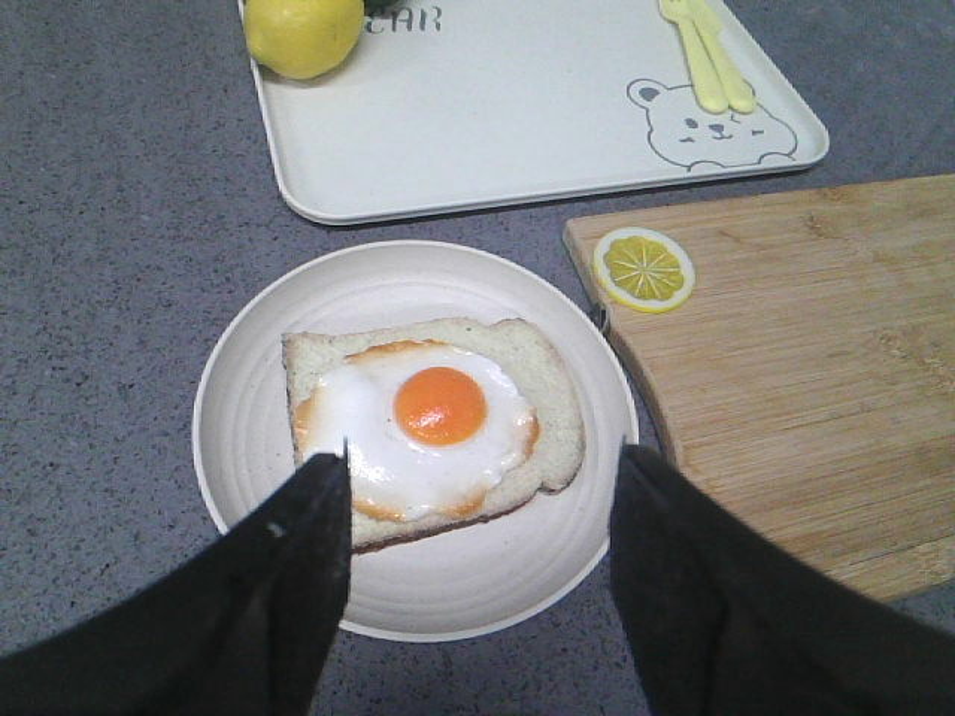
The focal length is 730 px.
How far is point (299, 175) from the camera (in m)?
0.433
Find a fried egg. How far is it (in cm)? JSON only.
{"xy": [433, 418], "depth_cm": 32.7}
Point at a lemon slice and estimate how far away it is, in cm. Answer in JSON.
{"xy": [645, 269], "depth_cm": 40.9}
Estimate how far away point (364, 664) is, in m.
0.292
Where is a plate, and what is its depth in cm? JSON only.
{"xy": [475, 581], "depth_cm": 31.2}
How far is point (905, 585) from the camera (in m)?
0.330
